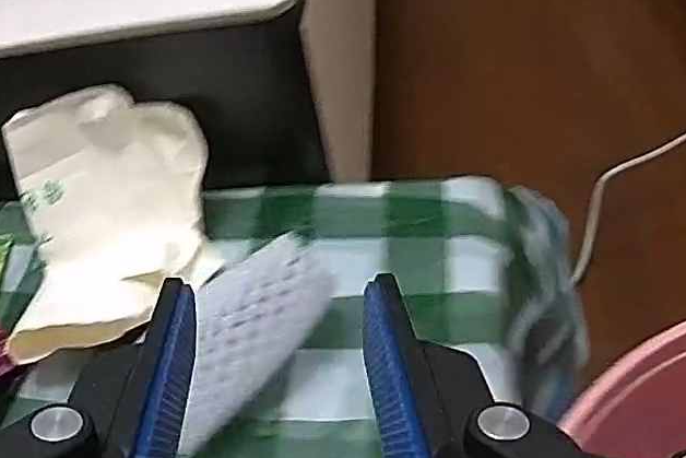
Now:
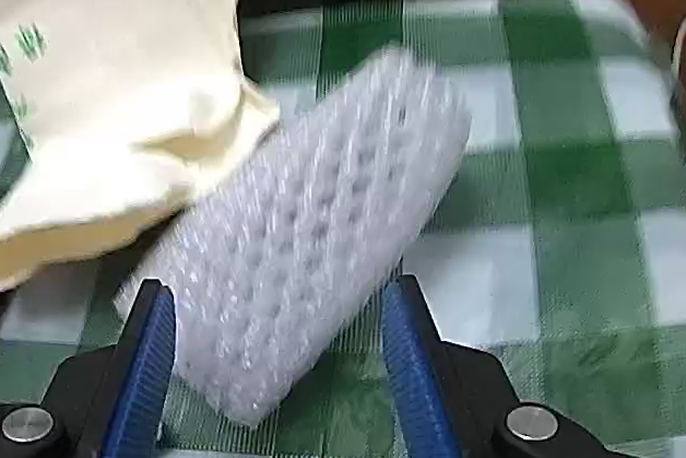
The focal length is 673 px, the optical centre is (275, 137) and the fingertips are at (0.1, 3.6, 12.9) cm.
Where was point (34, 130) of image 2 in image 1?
[49, 254]
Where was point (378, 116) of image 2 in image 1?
[273, 275]
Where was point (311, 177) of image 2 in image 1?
[230, 309]
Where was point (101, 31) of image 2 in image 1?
[103, 190]
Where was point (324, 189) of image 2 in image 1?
[237, 317]
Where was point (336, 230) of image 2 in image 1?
[242, 341]
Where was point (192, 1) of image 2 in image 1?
[169, 178]
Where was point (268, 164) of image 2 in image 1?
[206, 298]
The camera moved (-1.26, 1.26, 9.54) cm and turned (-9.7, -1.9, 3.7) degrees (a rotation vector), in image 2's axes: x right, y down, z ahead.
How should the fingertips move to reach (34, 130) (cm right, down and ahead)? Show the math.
Match in image 1: (49, 254)
Lens distortion: too large to triangulate
Depth ~ 22.0 cm
Right of the camera ~ -8.3 cm
Down from the camera ~ -0.2 cm
Offset = (right, down, depth) - fingertips = (-8.3, -0.2, 22.0) - (0.1, 3.6, 12.9) = (-8.4, -3.8, 9.1) cm
Between the fingers? no
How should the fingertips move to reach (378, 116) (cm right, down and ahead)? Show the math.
Match in image 1: (273, 275)
Lens distortion: small
Without the rotation = (273, 275) rotated by (9.7, 1.9, -3.7) degrees = (300, 158)
Shift in x = 300 - 378 = -78 px
Pixels from centre = 300 - 275 = 25 px
Depth = (focal length * move right - pixels from centre * move ahead) / shift = (673 * (-1.26) - 25 * 9.54) / (-78) = (-847.98 - 238.5) / (-78) = -1086.48 / (-78) = 13.9 cm
Right of the camera = (x - centre x) * depth / focal length = (378 - 275) * 13.9 / 673 = 2.1 cm
Down from the camera = (y - centre y) * depth / focal length = (116 - 137) * 13.9 / 673 = -0.4 cm
Offset = (right, down, depth) - fingertips = (2.1, -0.4, 13.9) - (0.1, 3.6, 12.9) = (2.0, -4.0, 1.0) cm
Between the fingers? no
